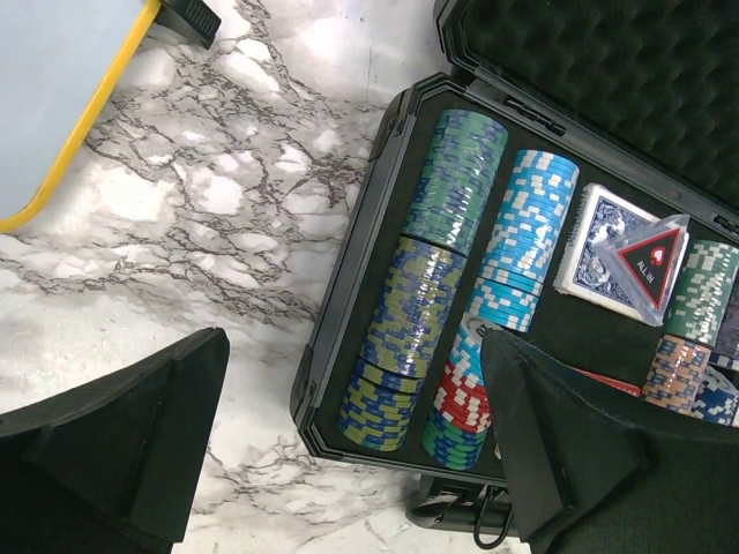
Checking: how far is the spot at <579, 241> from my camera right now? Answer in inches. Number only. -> 10.4
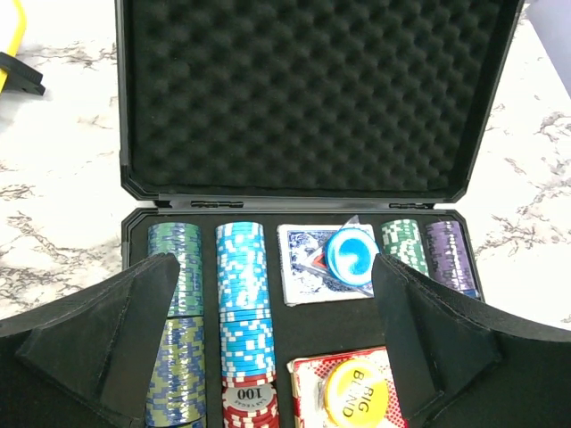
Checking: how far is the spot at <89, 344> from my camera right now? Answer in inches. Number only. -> 3.3
